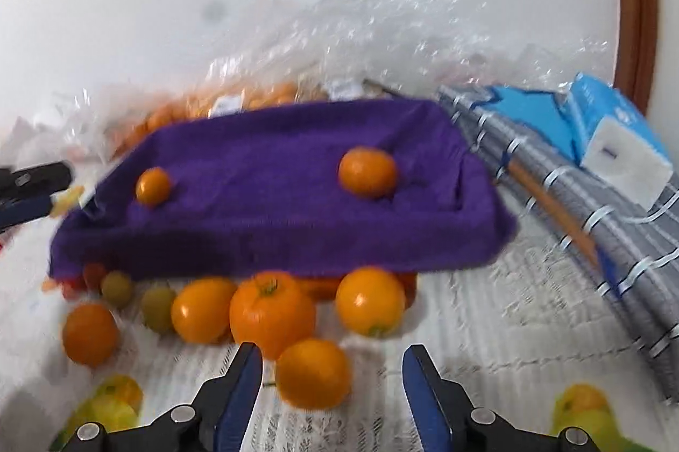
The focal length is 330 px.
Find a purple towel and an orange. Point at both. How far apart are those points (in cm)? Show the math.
Purple towel: pixel (257, 198), depth: about 25.6 cm
Orange: pixel (311, 372), depth: about 12.8 cm
Difference in the image plane: about 11.0 cm
Depth difference = 25.6 - 12.8 = 12.8 cm
Distance = sqrt(difference in the image plane^2 + depth difference^2) = sqrt(11.0^2 + 12.8^2) = 16.9 cm
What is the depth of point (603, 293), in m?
0.153
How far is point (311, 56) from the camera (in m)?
0.384
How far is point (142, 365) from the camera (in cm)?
16.4
